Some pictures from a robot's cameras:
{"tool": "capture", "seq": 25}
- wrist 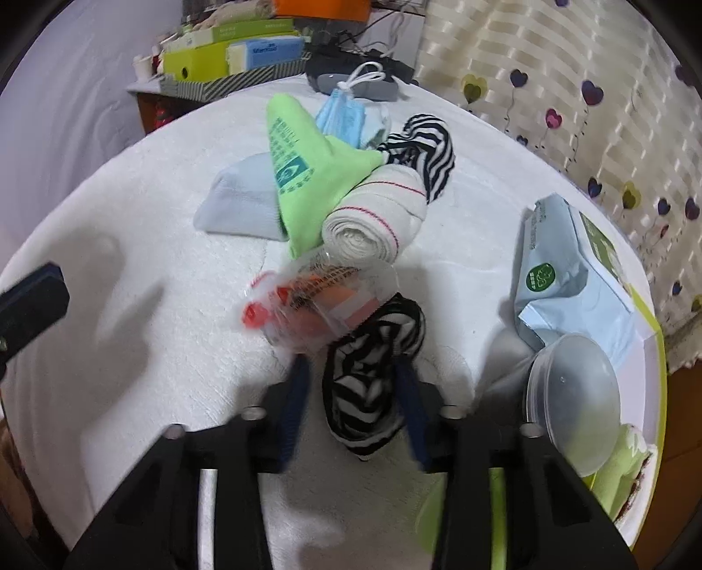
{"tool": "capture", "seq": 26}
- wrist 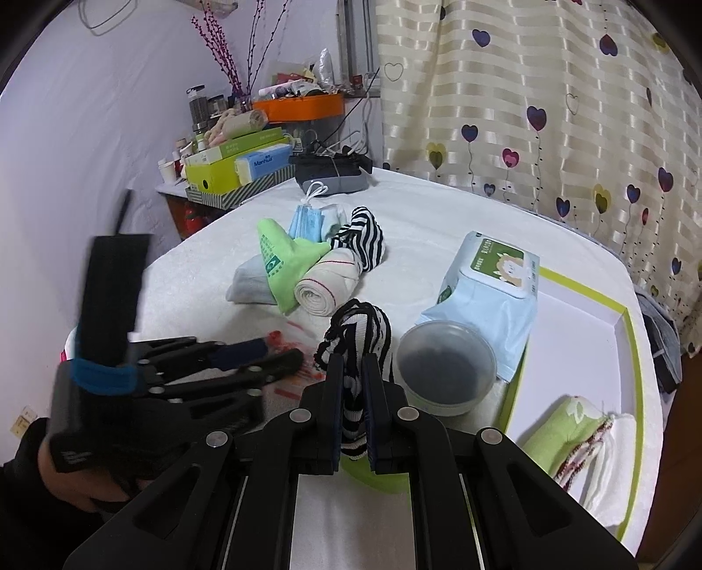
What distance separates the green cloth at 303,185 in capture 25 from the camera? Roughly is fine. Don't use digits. thirteen centimetres
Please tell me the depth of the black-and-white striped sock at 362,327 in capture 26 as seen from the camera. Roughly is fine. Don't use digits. thirteen centimetres
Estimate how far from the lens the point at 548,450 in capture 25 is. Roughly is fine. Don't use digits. five centimetres
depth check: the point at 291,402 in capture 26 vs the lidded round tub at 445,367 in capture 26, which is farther the point at 291,402 in capture 26
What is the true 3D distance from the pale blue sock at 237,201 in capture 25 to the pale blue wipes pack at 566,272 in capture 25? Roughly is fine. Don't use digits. twenty centimetres
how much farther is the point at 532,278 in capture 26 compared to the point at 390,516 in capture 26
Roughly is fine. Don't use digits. seven centimetres
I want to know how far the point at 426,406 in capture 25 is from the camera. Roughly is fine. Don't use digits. eight centimetres
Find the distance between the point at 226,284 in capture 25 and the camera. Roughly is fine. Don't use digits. fifteen centimetres
